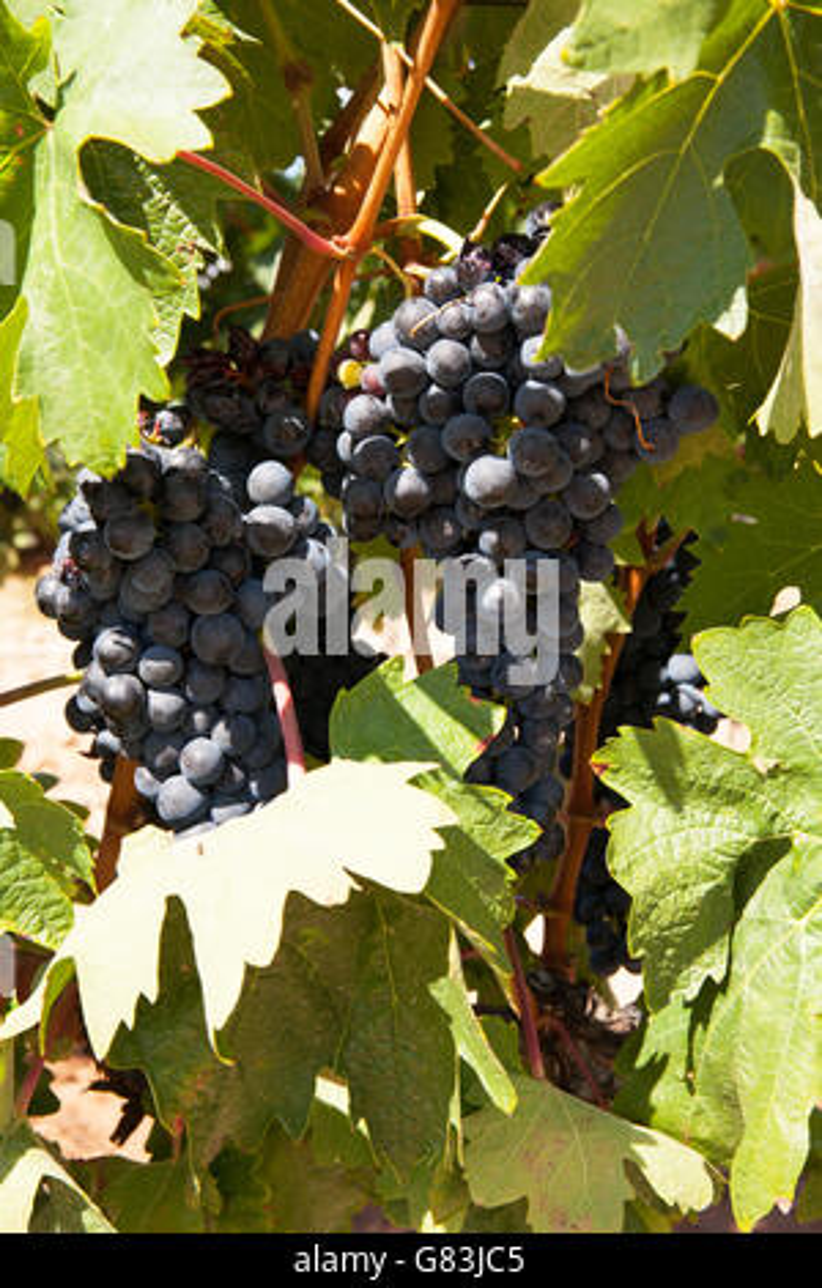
* **width (the bunch of dark purple grapes near (500,475)):** 12 cm
* **the green grape leaf near (86,316) z distance from camera:** 62 cm
* **the bunch of dark purple grapes near (500,475) length estimate:** 19 cm
* **the green grape leaf near (86,316) to the bunch of dark purple grapes near (500,475) straight line:** 13 cm
